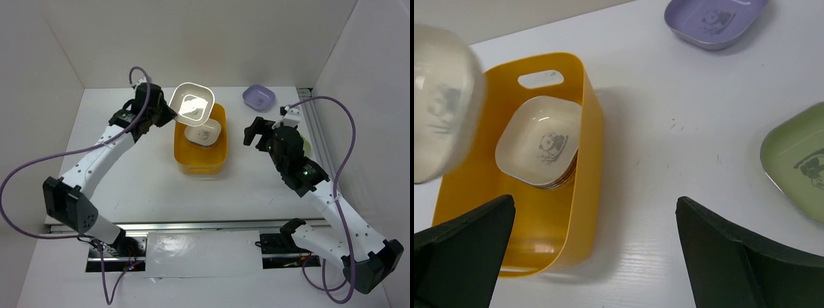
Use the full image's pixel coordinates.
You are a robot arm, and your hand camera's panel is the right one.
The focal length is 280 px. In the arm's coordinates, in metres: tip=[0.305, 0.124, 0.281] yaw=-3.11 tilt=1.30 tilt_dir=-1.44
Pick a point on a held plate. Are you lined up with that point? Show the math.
Held plate: pixel (426, 99)
Going straight down, the gripper lands at: (670, 255)
Error right in the image ≈ -0.206 m
Error up in the image ≈ 0.141 m
Image right, in the arm's axes = (cos(yaw), sin(yaw)) = (cos(-3.11), sin(-3.11)) = (-1.000, -0.032)
Image up, in the arm's axes = (-sin(yaw), cos(yaw)) = (0.032, -1.000)
Move = error right · image right + error up · image up = -0.206 · (-1.000, -0.032) + 0.141 · (0.032, -1.000) = (0.211, -0.134) m
Goal = tip + move = (0.305, 0.124) + (0.211, -0.134) = (0.516, -0.010) m
Distance to move = √(0.211² + (-0.134)²) = 0.250 m
Lined up (within 0.02 m)? 0.250 ≥ 0.02, so no
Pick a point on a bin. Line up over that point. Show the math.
Bin: pixel (587, 139)
Going straight down, the gripper lands at: (670, 255)
Error right in the image ≈ -0.082 m
Error up in the image ≈ 0.142 m
Image right, in the arm's axes = (cos(yaw), sin(yaw)) = (cos(-3.11), sin(-3.11)) = (-1.000, -0.032)
Image up, in the arm's axes = (-sin(yaw), cos(yaw)) = (0.032, -1.000)
Move = error right · image right + error up · image up = -0.082 · (-1.000, -0.032) + 0.142 · (0.032, -1.000) = (0.087, -0.139) m
Goal = tip + move = (0.305, 0.124) + (0.087, -0.139) = (0.392, -0.015) m
Distance to move = √(0.087² + (-0.139)²) = 0.164 m
Lined up already (within 0.02 m)? 0.164 ≥ 0.02, so no
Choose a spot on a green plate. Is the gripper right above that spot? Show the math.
Green plate: pixel (804, 161)
Going straight down, the gripper lands at: (670, 255)
Error right in the image ≈ 0.182 m
Error up in the image ≈ 0.109 m
Image right, in the arm's axes = (cos(yaw), sin(yaw)) = (cos(-3.11), sin(-3.11)) = (-1.000, -0.032)
Image up, in the arm's axes = (-sin(yaw), cos(yaw)) = (0.032, -1.000)
Move = error right · image right + error up · image up = 0.182 · (-1.000, -0.032) + 0.109 · (0.032, -1.000) = (-0.179, -0.115) m
Goal = tip + move = (0.305, 0.124) + (-0.179, -0.115) = (0.126, 0.009) m
Distance to move = √((-0.179)² + (-0.115)²) = 0.213 m
Lined up (within 0.02 m)? 0.213 ≥ 0.02, so no
